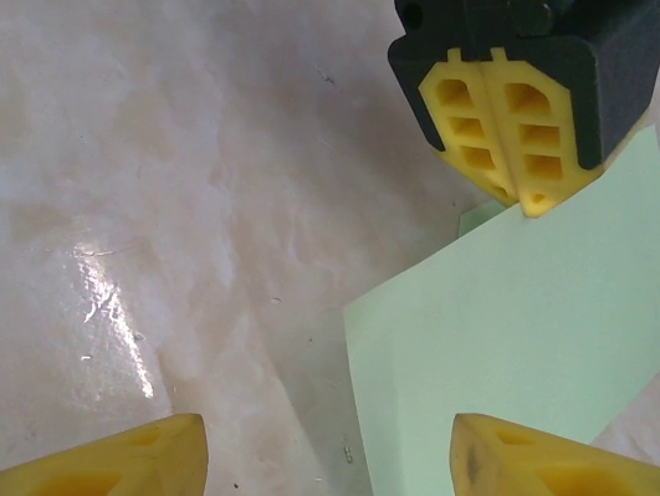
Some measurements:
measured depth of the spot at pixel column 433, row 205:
19.2 centimetres
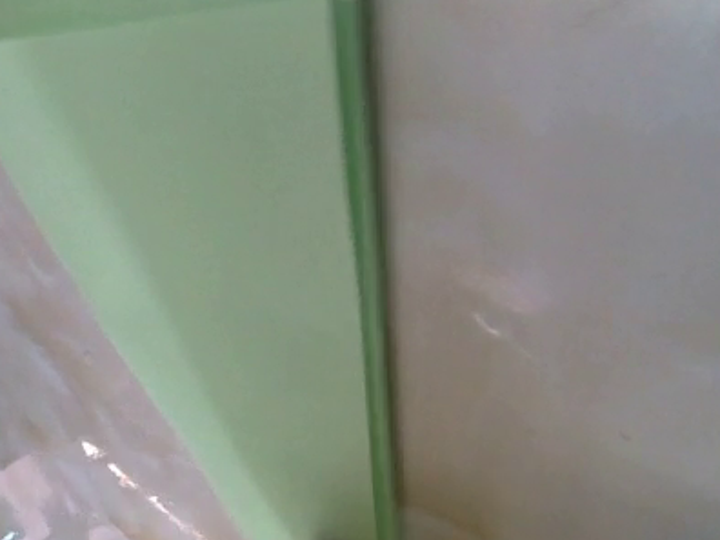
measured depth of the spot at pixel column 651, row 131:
5.5 centimetres
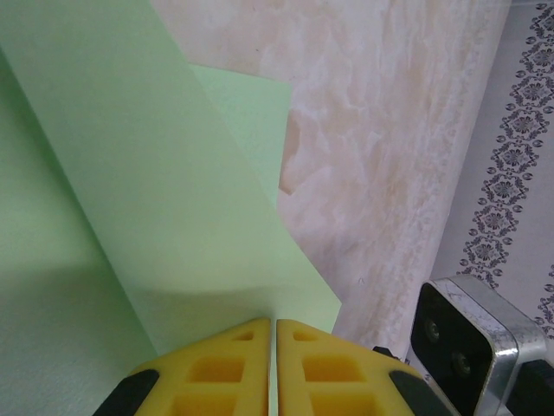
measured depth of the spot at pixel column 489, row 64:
54.3 centimetres
